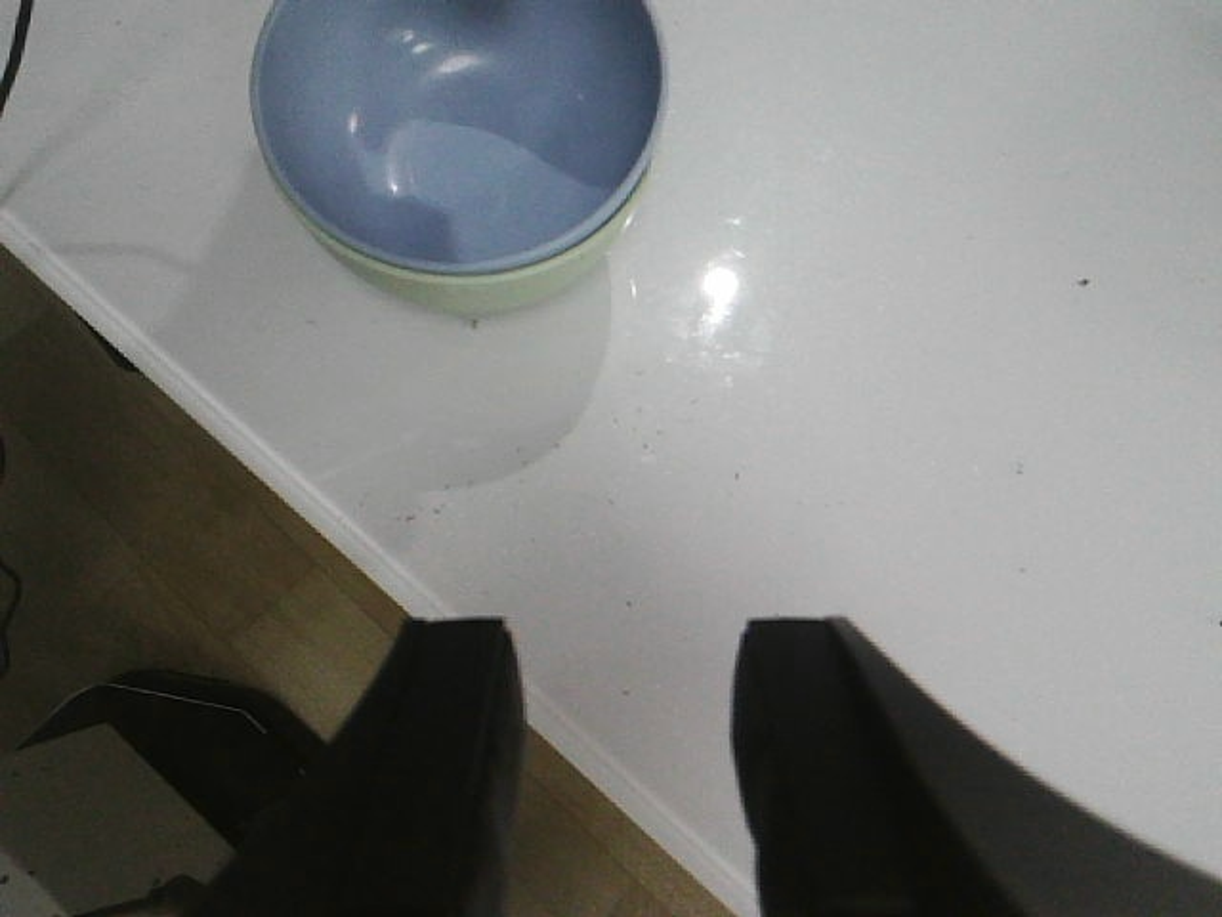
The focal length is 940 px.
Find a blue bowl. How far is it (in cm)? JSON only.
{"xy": [447, 134], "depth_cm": 37.1}
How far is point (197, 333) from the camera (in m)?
0.346
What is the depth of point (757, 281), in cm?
37.4
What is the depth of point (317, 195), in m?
0.328
